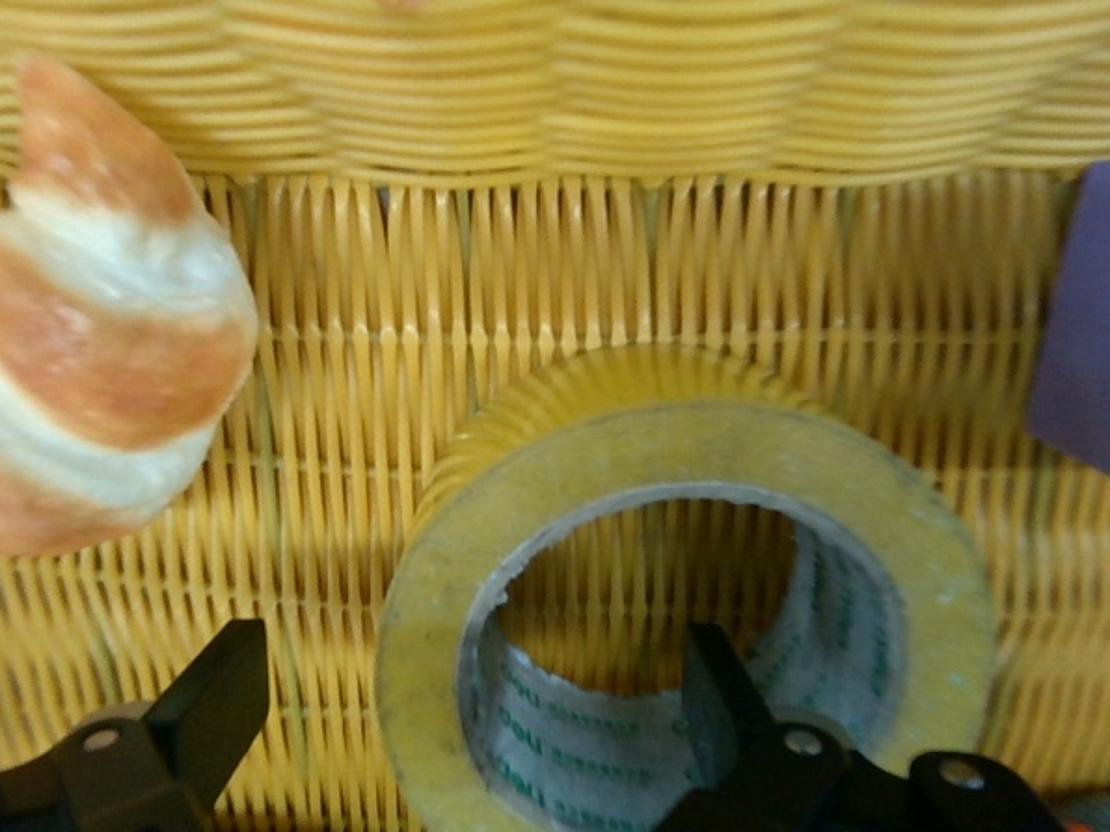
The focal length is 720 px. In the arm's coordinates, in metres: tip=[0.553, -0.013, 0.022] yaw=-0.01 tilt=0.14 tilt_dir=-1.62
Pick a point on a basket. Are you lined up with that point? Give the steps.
Basket: at (798, 162)
Spot straight below the gripper: (474, 666)
Error right in the image ≈ 0.069 m
Error up in the image ≈ 0.110 m
Image right, in the arm's axes = (cos(yaw), sin(yaw)) = (cos(-0.01), sin(-0.01)) = (1.000, -0.010)
Image up, in the arm's axes = (-sin(yaw), cos(yaw)) = (0.010, 1.000)
Move = error right × image right + error up × image up = 0.069 × (1.000, -0.010) + 0.110 × (0.010, 1.000) = (0.070, 0.109) m
New position = tip + move = (0.553, -0.013) + (0.070, 0.109) = (0.623, 0.096) m
Length of the move = √(0.070² + 0.109²) = 0.130 m
Lined up (within 0.02 m)? 0.130 ≥ 0.02, so no
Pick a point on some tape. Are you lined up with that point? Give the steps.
Tape: at (879, 641)
Spot straight below the gripper: (474, 666)
Error right in the image ≈ 0.080 m
Error up in the image ≈ 0.020 m
Image right, in the arm's axes = (cos(yaw), sin(yaw)) = (cos(-0.01), sin(-0.01)) = (1.000, -0.010)
Image up, in the arm's axes = (-sin(yaw), cos(yaw)) = (0.010, 1.000)
Move = error right × image right + error up × image up = 0.080 × (1.000, -0.010) + 0.020 × (0.010, 1.000) = (0.080, 0.019) m
New position = tip + move = (0.553, -0.013) + (0.080, 0.019) = (0.633, 0.006) m
Length of the move = √(0.080² + 0.019²) = 0.082 m
Lined up (within 0.02 m)? 0.082 ≥ 0.02, so no
